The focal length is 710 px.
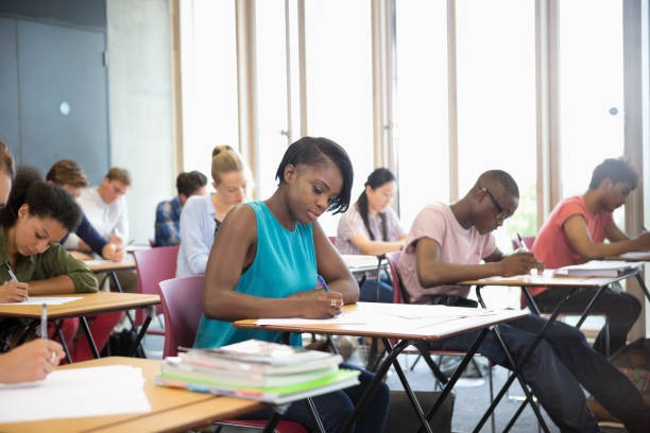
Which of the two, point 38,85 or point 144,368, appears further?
point 38,85

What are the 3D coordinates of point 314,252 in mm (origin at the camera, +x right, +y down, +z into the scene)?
(-35, 124, 2479)

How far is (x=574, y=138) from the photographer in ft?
18.2

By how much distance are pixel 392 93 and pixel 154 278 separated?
341cm

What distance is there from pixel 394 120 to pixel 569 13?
68.7 inches

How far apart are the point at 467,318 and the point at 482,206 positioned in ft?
4.43

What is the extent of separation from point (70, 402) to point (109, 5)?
22.9ft

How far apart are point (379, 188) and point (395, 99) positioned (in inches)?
52.6

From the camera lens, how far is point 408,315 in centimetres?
205

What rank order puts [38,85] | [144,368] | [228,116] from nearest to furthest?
[144,368], [38,85], [228,116]

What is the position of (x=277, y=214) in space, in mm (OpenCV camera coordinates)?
(-153, -5, 2305)

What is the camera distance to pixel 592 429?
8.54ft

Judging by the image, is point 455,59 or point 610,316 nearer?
point 610,316

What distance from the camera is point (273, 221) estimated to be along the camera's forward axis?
226cm

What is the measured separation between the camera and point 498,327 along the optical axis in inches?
108

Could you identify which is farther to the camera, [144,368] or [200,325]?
[200,325]

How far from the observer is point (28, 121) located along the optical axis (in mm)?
6484

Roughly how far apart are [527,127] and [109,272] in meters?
3.40

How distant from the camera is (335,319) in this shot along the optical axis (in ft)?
6.50

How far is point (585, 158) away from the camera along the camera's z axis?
5.48 metres

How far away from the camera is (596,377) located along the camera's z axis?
9.59 ft

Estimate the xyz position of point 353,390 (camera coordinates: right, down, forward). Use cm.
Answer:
(8, 52, 213)

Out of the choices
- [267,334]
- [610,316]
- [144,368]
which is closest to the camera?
[144,368]
